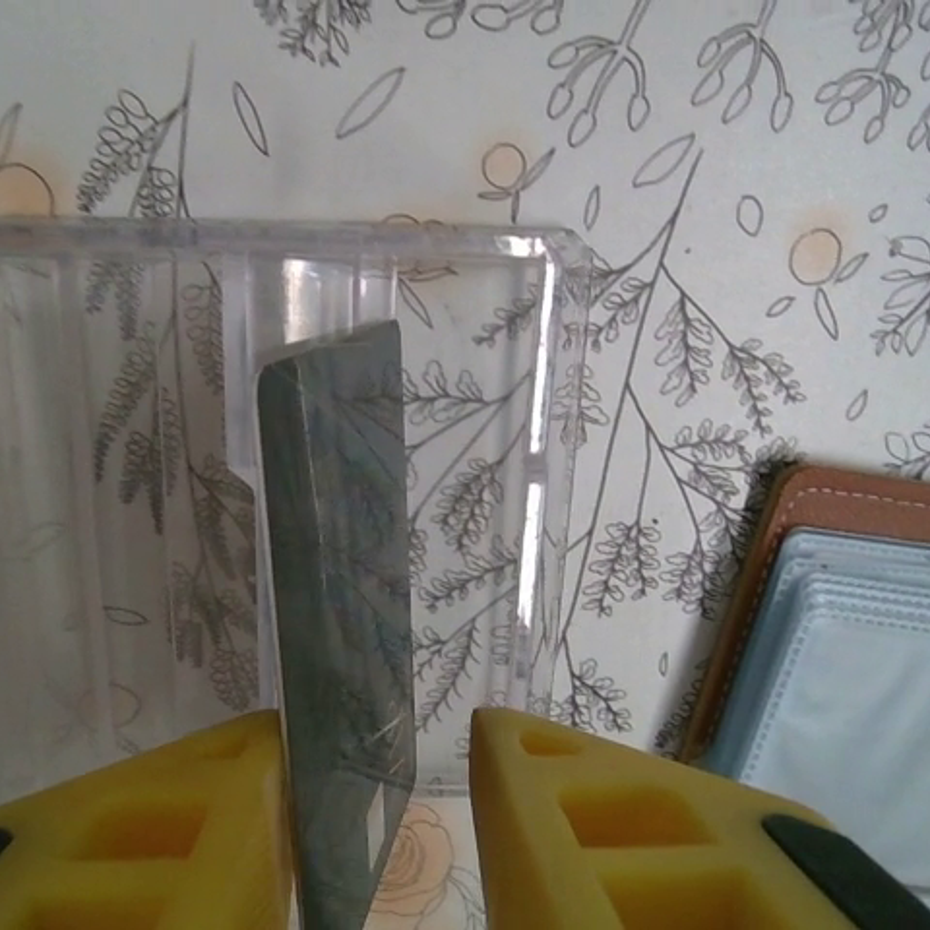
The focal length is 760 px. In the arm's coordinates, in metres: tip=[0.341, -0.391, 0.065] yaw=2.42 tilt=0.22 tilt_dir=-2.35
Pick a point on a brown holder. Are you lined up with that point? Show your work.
Brown holder: pixel (888, 514)
Spot straight below the gripper: (379, 596)
Offset right in the picture ~ 0.091 m
Offset up in the picture ~ 0.015 m
Picture right, in the arm's axes = (cos(yaw), sin(yaw)) = (cos(2.42), sin(2.42)) = (-0.751, 0.661)
Picture up, in the arm's axes = (-sin(yaw), cos(yaw)) = (-0.661, -0.751)
Move = offset right * picture right + offset up * picture up = 0.091 * (-0.751, 0.661) + 0.015 * (-0.661, -0.751) = (-0.078, 0.049) m
Target = tip + move = (0.341, -0.391) + (-0.078, 0.049) = (0.263, -0.342) m
Length of the move = sqrt((-0.078)**2 + 0.049**2) = 0.092 m
Lined up (within 0.02 m)? 0.092 >= 0.02, so no
